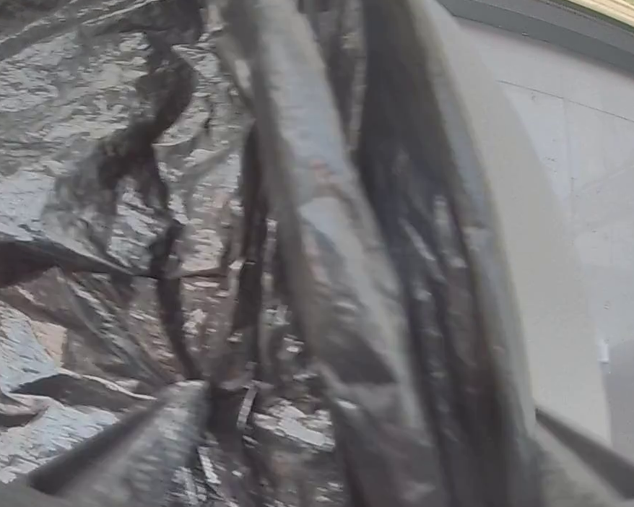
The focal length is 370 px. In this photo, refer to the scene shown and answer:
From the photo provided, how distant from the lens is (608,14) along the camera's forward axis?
1.774 feet

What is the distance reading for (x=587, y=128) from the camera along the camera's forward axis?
22.86 inches

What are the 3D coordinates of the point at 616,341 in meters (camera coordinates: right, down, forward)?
(0.487, 0.159, 0.514)

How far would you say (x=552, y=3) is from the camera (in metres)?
0.57

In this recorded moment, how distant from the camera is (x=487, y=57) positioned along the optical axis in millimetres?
600

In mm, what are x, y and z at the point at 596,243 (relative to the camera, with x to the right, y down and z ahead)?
(468, -7, 543)

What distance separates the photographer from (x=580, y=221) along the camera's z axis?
0.55m

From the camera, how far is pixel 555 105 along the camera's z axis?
1.928ft

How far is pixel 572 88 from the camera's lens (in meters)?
0.60

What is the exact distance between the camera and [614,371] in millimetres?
505

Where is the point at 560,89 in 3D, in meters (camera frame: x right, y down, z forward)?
(0.466, -0.302, 0.594)

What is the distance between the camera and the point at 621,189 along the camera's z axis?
22.06 inches
